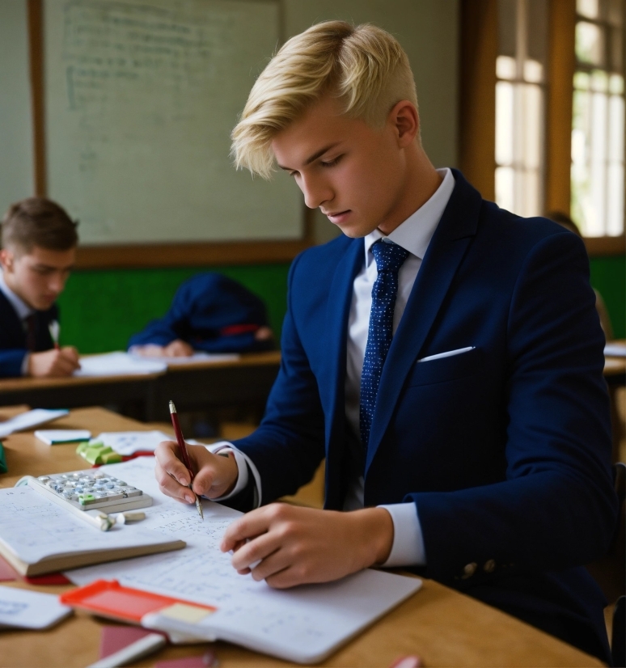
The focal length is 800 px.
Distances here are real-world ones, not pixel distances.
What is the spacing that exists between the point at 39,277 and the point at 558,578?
7.83ft

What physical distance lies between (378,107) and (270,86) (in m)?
0.16

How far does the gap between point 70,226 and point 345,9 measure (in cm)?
260

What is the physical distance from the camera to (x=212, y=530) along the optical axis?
103 cm

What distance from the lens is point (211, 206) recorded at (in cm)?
452

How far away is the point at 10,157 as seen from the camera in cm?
396

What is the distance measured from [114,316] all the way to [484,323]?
3.41 m

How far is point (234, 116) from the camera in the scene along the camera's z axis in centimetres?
451

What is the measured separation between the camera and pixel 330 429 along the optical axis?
1318mm

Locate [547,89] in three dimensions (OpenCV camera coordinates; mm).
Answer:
(1656, -1730, 5680)

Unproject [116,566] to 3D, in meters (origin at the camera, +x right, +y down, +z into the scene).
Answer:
(-0.22, 0.26, 0.92)

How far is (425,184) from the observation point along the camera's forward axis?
1324 millimetres

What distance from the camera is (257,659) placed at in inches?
28.8

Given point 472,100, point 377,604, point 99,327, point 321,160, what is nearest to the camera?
point 377,604

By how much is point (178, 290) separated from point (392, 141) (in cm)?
300

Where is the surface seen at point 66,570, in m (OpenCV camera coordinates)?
(-0.28, 0.27, 0.91)

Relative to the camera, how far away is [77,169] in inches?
162

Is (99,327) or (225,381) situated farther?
(99,327)

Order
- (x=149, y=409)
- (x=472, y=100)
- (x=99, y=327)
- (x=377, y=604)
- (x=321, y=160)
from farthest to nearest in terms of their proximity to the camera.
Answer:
(x=472, y=100)
(x=99, y=327)
(x=149, y=409)
(x=321, y=160)
(x=377, y=604)

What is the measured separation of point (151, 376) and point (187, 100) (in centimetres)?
202

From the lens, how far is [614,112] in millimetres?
6105

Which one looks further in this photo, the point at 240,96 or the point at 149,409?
the point at 240,96

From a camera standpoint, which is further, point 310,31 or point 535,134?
point 535,134
